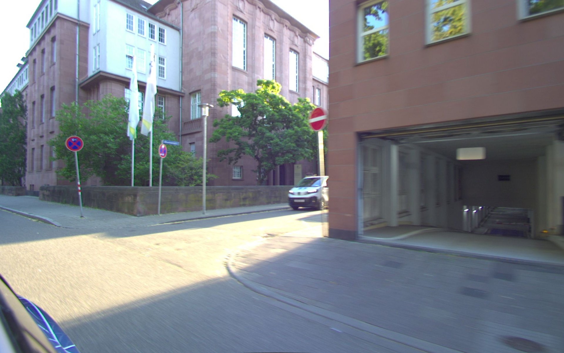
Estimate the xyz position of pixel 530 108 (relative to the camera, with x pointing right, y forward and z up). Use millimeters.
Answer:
(4215, 4887, 1087)

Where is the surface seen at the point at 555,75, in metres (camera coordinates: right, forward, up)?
(4.42, 4.67, 1.54)

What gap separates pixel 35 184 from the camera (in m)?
27.9

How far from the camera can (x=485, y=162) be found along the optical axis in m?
20.1

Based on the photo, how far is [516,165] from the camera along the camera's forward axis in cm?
2133

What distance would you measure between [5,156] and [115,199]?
3266 cm

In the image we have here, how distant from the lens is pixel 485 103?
17.0 feet

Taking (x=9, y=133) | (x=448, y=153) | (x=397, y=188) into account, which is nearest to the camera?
(x=397, y=188)

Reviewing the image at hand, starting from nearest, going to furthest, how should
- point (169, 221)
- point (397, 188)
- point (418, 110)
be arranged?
1. point (418, 110)
2. point (397, 188)
3. point (169, 221)

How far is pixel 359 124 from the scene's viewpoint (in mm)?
6706

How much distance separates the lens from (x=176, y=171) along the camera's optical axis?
57.7 ft

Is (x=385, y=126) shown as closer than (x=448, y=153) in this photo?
Yes

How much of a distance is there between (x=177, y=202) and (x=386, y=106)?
1052 cm

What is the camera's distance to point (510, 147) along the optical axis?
12249mm

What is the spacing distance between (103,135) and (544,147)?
21.8 m

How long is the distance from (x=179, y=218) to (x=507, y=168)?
2322 centimetres

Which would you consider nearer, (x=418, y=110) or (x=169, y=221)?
(x=418, y=110)

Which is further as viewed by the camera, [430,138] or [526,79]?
[430,138]

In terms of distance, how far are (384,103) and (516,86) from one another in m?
2.24

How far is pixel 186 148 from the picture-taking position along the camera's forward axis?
26732mm

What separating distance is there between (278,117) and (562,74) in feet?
56.8

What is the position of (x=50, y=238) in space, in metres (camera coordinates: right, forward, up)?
(-6.24, 8.04, -1.66)

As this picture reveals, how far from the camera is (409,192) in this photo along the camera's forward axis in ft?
38.2
